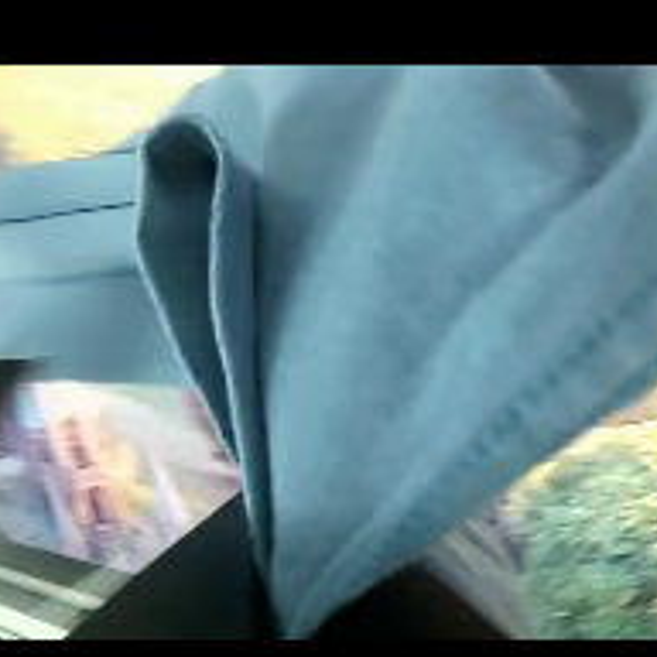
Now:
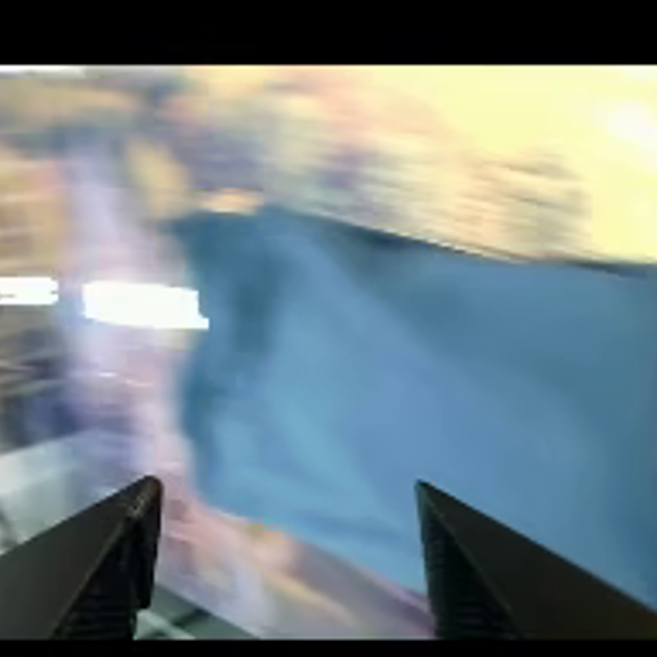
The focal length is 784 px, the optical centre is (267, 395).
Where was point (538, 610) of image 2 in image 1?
on the gripper
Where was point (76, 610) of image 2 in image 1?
on the gripper
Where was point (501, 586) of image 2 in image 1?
on the gripper
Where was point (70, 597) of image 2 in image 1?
on the gripper
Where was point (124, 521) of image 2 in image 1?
on the gripper
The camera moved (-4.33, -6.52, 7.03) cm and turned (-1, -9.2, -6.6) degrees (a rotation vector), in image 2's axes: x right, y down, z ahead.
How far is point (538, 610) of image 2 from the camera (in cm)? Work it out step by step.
Match in image 1: it moves with the camera, so can't triangulate
Depth ≈ 13.5 cm
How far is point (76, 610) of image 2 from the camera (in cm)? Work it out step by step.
Match in image 1: it moves with the camera, so can't triangulate
Depth ≈ 15.1 cm
